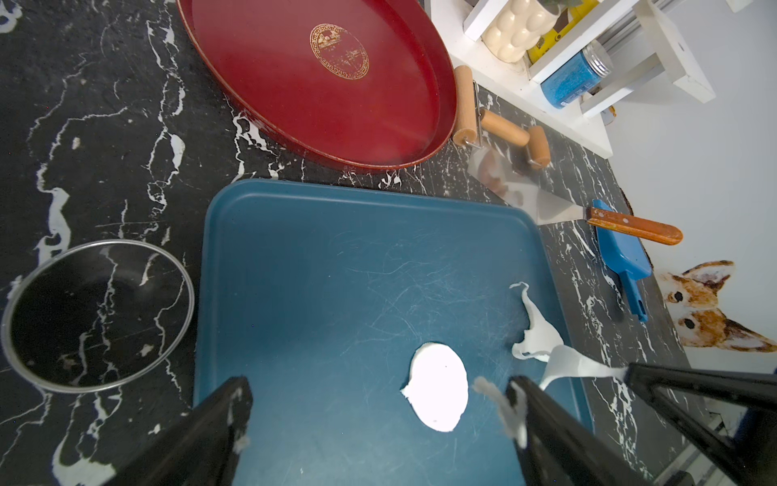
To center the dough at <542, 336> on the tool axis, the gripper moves 18.3 cm right and 14.3 cm down.
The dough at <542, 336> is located 28.4 cm from the end effector's fingertips.
